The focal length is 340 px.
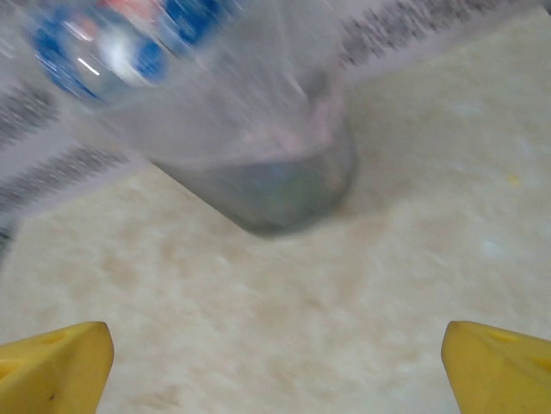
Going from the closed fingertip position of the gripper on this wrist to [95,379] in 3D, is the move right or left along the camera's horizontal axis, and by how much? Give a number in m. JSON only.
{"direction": "left", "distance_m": 0.047}

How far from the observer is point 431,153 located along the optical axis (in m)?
0.434

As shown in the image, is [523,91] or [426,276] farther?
[523,91]

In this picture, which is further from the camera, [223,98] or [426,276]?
[426,276]

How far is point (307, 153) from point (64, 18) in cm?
22.5

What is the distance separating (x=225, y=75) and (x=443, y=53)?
0.426 metres

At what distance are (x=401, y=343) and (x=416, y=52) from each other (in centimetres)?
42.1

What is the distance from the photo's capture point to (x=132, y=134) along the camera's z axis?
25.4 centimetres

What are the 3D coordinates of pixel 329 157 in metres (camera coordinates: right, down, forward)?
(0.060, -0.059, 0.378)

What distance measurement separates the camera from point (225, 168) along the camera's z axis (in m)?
0.308

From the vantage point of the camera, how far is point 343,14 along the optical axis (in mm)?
464

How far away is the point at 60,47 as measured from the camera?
22.4 cm

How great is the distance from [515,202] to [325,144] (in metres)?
0.216

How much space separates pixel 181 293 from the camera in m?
0.493

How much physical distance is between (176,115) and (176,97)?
0.043 ft

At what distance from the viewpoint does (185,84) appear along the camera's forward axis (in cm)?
23.3

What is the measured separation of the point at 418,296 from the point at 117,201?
581mm

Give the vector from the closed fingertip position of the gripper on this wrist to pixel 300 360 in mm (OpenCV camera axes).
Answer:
(26, 130, 282)

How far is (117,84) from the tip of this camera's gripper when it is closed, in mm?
210

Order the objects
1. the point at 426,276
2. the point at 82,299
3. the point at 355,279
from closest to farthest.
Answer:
the point at 426,276
the point at 355,279
the point at 82,299

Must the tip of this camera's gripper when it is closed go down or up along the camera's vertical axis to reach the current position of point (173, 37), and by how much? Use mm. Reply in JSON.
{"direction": "up", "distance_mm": 148}

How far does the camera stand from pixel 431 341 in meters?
0.330

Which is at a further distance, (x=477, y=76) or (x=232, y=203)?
(x=477, y=76)

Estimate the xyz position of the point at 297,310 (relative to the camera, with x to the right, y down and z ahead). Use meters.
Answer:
(0.026, 0.120, 0.405)

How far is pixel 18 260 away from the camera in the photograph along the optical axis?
72.9cm

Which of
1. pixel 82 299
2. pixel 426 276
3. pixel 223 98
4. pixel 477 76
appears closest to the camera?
pixel 223 98

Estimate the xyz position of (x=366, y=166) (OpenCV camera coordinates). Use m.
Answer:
(0.125, -0.061, 0.466)
